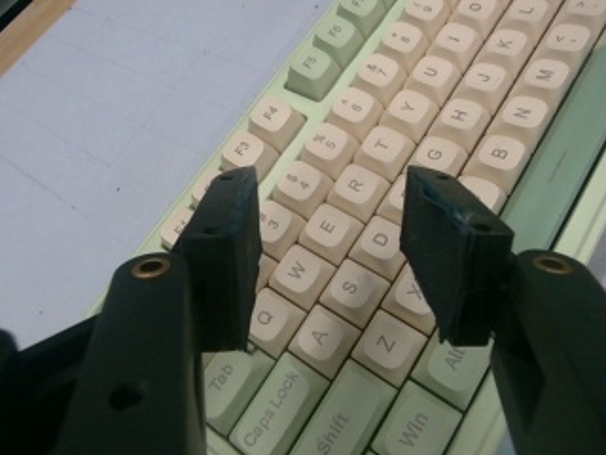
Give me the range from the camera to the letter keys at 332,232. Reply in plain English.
0.144 meters, roughly.
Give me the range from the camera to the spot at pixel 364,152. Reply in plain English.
0.152 meters, roughly.
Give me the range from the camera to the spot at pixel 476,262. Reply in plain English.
0.077 meters, roughly.
